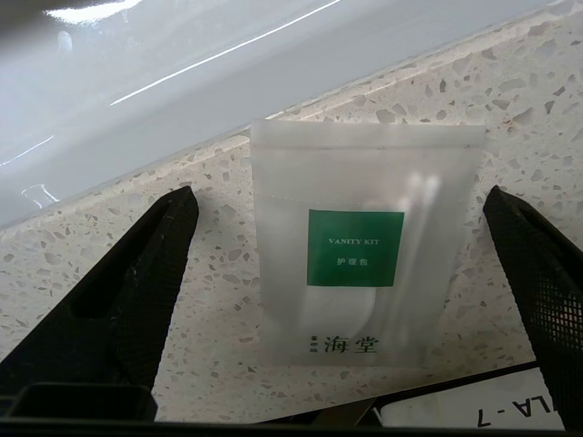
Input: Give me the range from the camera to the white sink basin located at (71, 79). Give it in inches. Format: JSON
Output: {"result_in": 9.7}
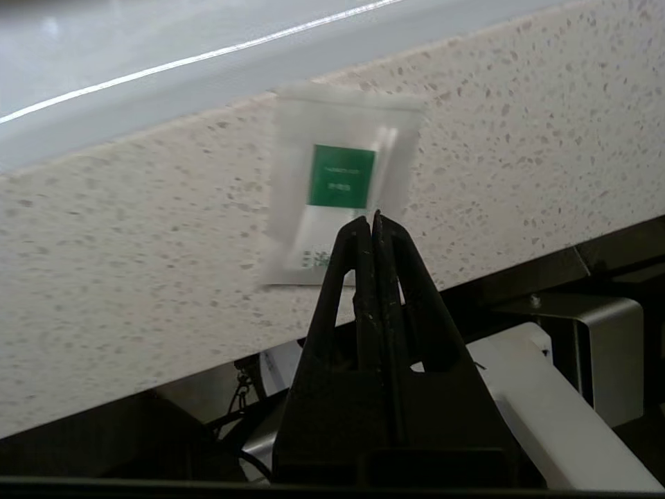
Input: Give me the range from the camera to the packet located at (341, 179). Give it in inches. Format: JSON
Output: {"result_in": 8.4}
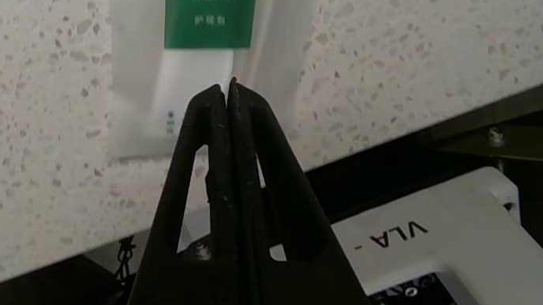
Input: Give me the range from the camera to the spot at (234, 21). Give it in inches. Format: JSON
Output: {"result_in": 6.6}
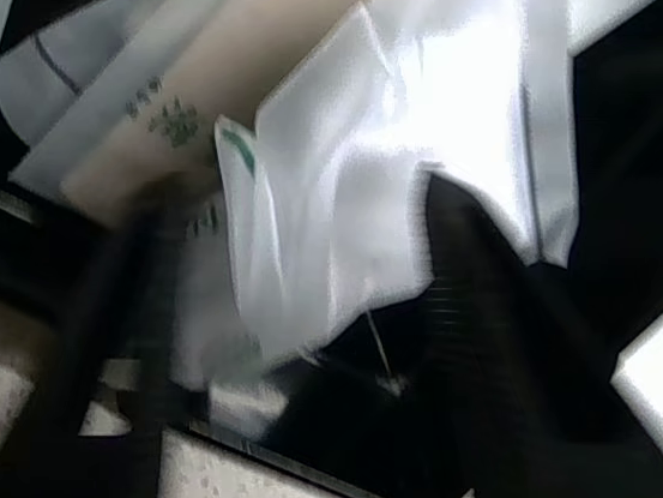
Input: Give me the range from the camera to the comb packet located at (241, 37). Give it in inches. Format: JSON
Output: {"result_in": 5.3}
